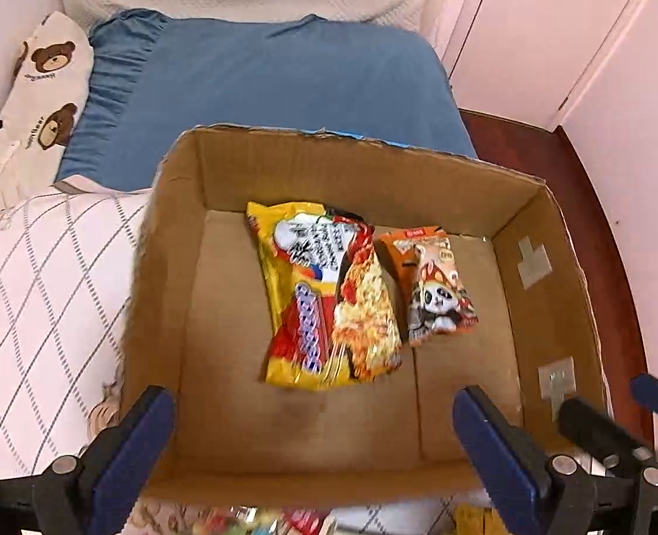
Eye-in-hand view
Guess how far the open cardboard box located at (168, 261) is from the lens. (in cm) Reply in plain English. Somewhere near 23.5 cm.
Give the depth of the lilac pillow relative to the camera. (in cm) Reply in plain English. This photo doesn't show any lilac pillow.
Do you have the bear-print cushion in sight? yes
